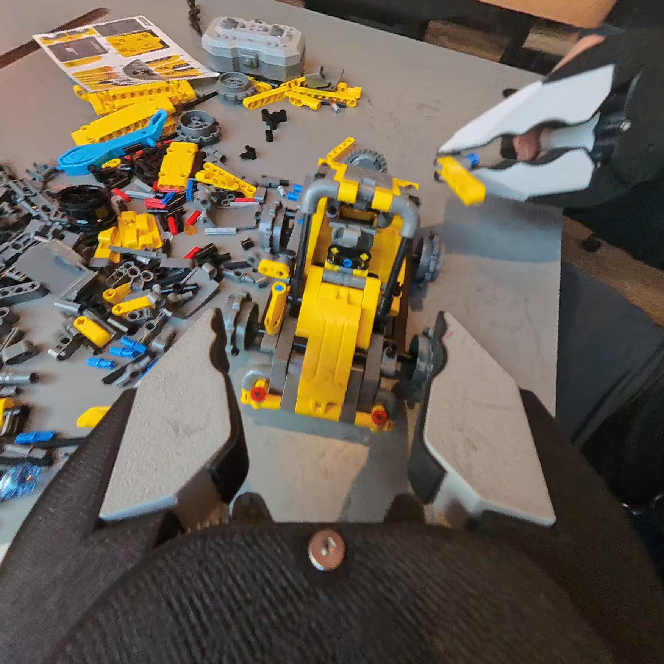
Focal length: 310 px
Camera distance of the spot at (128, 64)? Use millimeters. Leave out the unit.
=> 336
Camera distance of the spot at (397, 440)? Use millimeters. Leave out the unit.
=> 182
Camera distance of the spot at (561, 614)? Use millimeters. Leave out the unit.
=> 43
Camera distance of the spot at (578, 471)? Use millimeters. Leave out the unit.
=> 66
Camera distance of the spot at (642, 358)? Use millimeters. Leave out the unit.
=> 295
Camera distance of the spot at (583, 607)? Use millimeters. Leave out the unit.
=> 47
